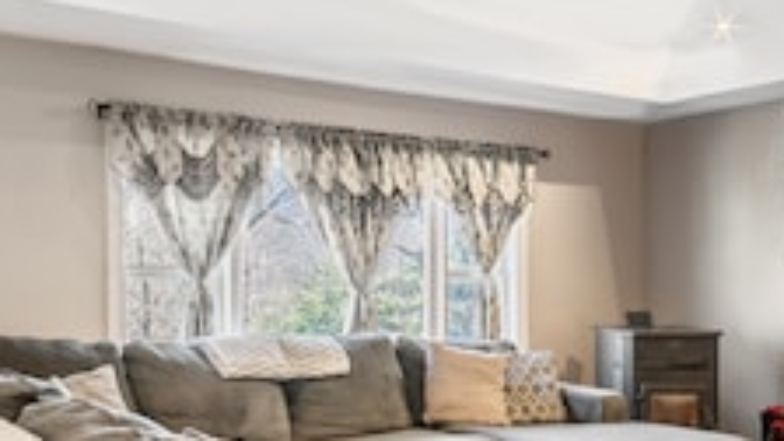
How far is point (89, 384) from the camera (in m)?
3.797
